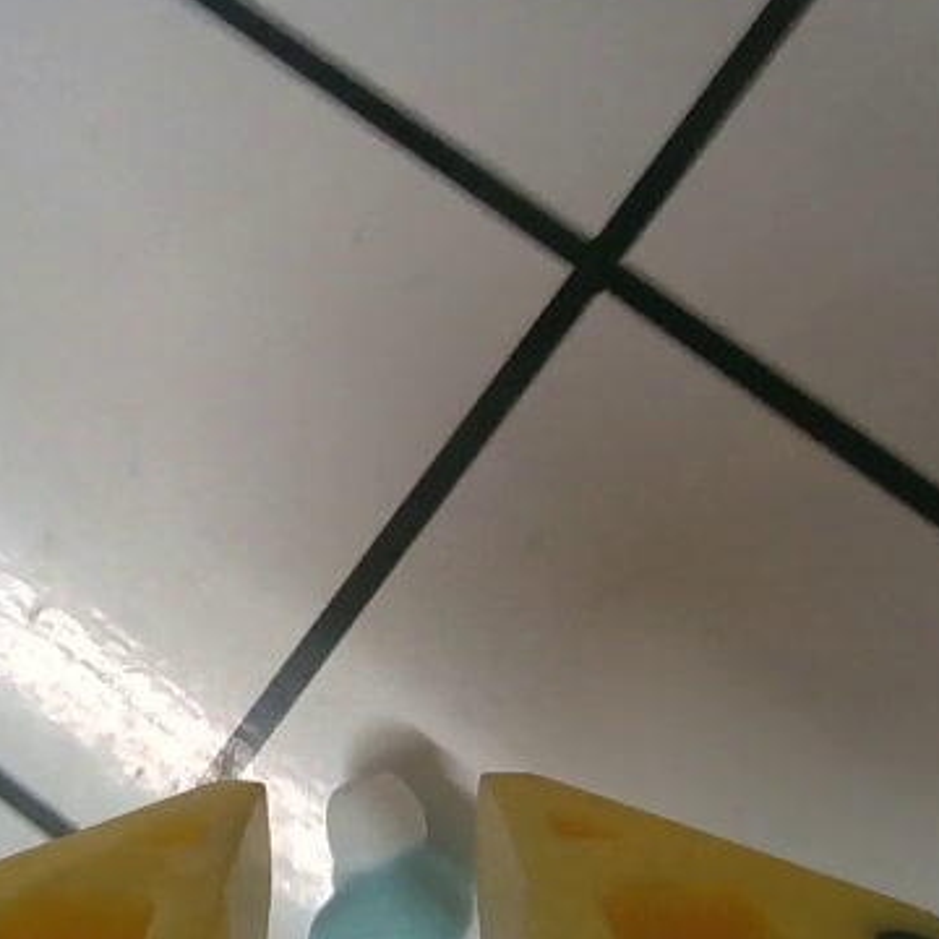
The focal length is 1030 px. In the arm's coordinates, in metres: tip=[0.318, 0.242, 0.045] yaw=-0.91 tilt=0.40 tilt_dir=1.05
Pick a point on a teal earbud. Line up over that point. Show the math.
Teal earbud: pixel (387, 916)
Going straight down, the gripper lands at: (416, 704)
Offset right in the image ≈ -0.003 m
Offset up in the image ≈ -0.022 m
Image right, in the arm's axes = (cos(yaw), sin(yaw)) = (cos(-0.91), sin(-0.91)) = (0.614, -0.790)
Image up, in the arm's axes = (-sin(yaw), cos(yaw)) = (0.790, 0.614)
Move = offset right · image right + offset up · image up = -0.003 · (0.614, -0.790) + (-0.022) · (0.790, 0.614) = (-0.019, -0.011) m
Target = tip + move = (0.318, 0.242) + (-0.019, -0.011) = (0.299, 0.231) m
Length of the move = √((-0.019)² + (-0.011)²) = 0.022 m
Lined up before moving (within 0.02 m)? 0.022 ≥ 0.02, so no
